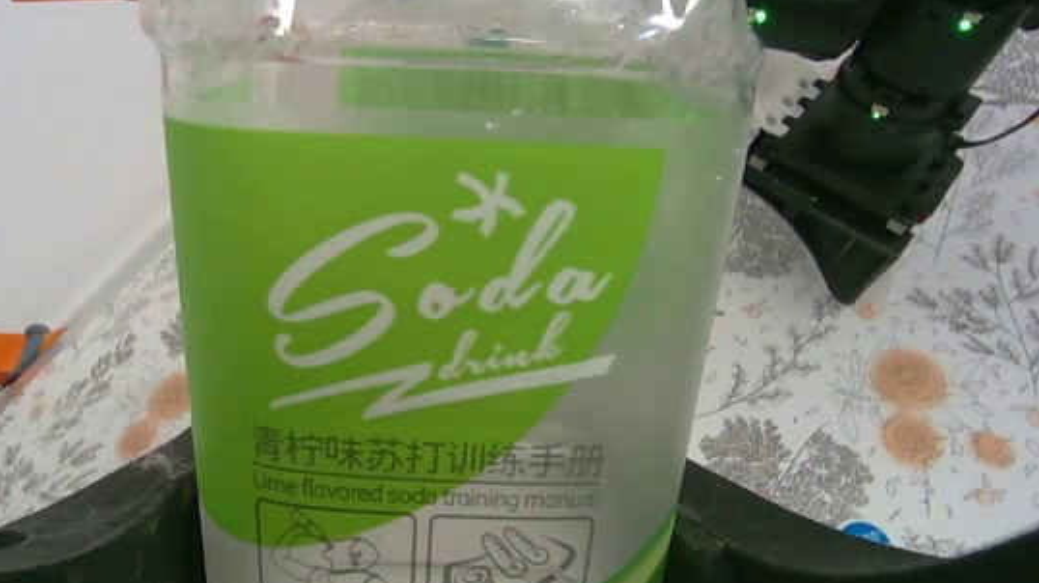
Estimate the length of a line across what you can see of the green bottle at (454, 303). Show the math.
Actual span ~ 5.1 cm
Endpoints: (182, 303), (715, 303)
Span in pixels = 715 - 182 = 533 px
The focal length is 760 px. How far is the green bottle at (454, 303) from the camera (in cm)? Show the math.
Depth = focal length * actual span / span in pixels = 760 * 5.1 / 533 = 7.3 cm
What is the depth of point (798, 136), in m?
0.420
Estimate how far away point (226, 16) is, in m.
0.066
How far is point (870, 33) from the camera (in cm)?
35.9
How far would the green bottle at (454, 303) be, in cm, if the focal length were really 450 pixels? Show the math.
Depth = focal length * actual span / span in pixels = 450 * 5.1 / 533 = 4.3 cm
